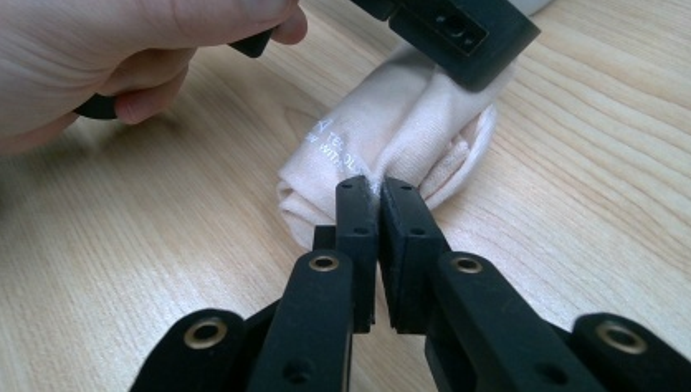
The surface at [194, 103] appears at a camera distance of 6.5 inches.
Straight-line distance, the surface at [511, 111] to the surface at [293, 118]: 3.6 inches.
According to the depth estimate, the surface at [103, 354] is 4.4 inches from the camera.
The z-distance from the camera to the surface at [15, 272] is 5.1 inches.
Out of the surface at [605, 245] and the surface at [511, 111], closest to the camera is the surface at [605, 245].
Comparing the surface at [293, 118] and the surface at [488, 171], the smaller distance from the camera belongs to the surface at [488, 171].
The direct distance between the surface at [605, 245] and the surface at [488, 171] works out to 1.7 inches.
